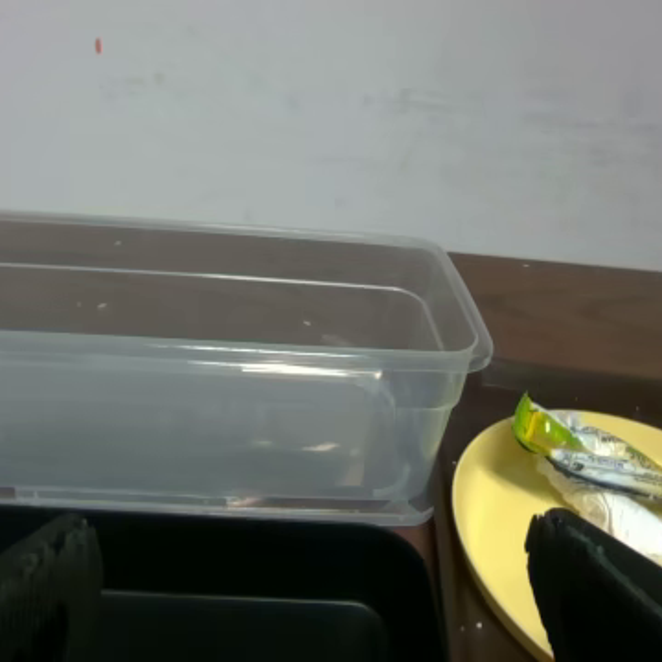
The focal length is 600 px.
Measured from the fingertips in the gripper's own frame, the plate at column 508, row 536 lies 4.0 inches right, 6.0 inches down and 6.1 inches forward.
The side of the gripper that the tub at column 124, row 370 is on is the left.
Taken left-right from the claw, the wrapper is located 6.3 inches right.
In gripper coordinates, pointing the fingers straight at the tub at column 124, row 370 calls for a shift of 3.1 inches left and 2.2 inches down.
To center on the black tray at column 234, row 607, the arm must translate left.
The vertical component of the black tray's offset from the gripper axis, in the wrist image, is 5.8 inches down.
